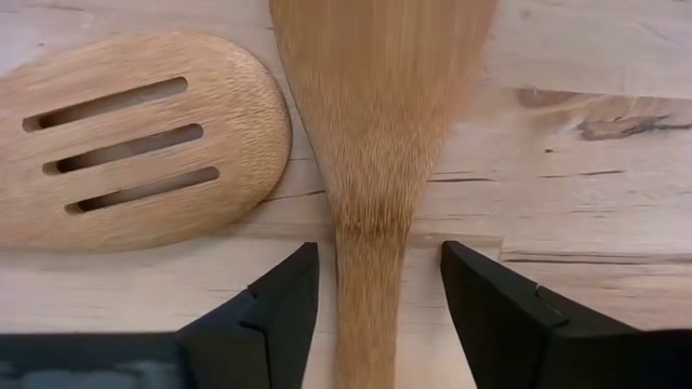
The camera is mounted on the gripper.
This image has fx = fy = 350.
**Please determine how far apart the slotted wooden spoon located at (x=129, y=136) and the wooden spatula located at (x=377, y=129) are. Measure in cm.**
6.3

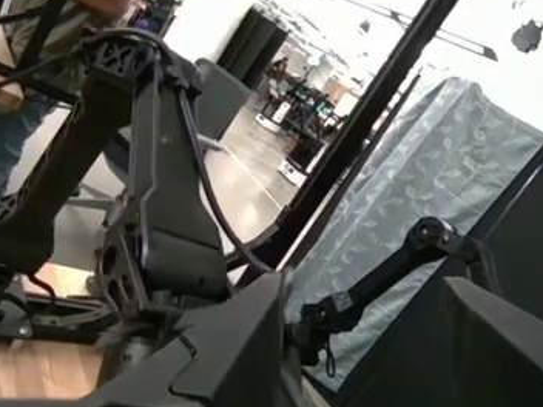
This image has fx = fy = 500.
**Please determine how far apart the surface at (x=327, y=309) and the surface at (x=542, y=313) are. Measure in cm.**
134.5

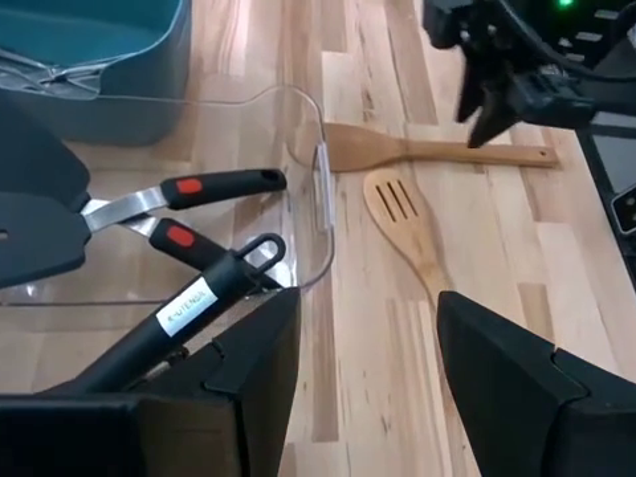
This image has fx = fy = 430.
**Please determine how far apart the surface at (x=37, y=245) and the black-handled utensil located at (x=199, y=298) are. Measure in cm.**
16.1

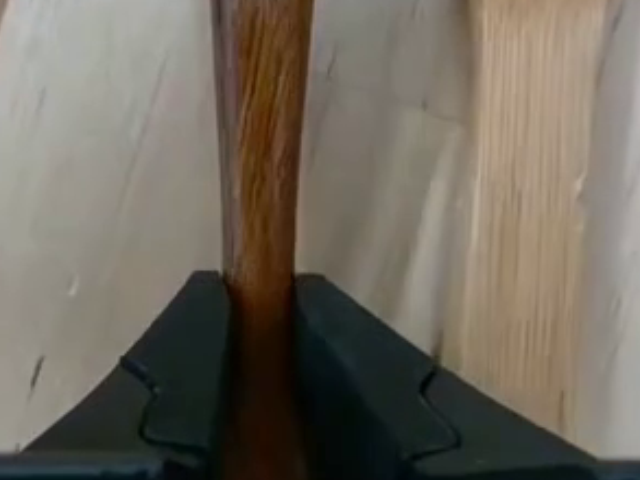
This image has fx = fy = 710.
**Please determine how far apart the surface at (x=579, y=225) and the dark brown wooden utensil handle located at (x=265, y=38) are. Measure in cm.**
6.2

